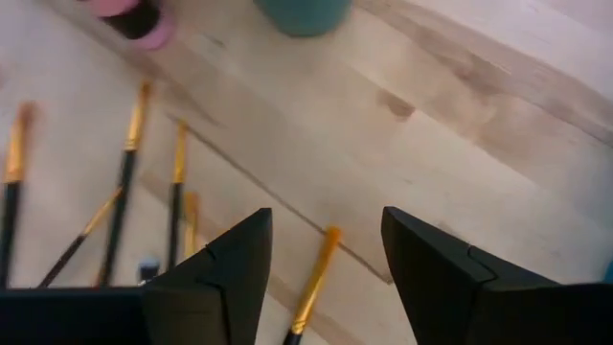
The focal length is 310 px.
find the forward offset of the orange-ferruled brush near x=314, y=282 from the fingertips along the gripper's axis
In m, please. Answer in JSON.
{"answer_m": 0.040}
In the wrist cam view, is the orange-ferruled brush near x=314, y=282 up or down from where the gripper points, and by how much? In m, please. Answer in JSON. Use signs: + is up.
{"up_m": -0.060}
How far to the side of the end effector does the orange-ferruled brush near x=314, y=282 lie? In m, please. Answer in JSON. Use signs: + is right.
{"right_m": -0.005}
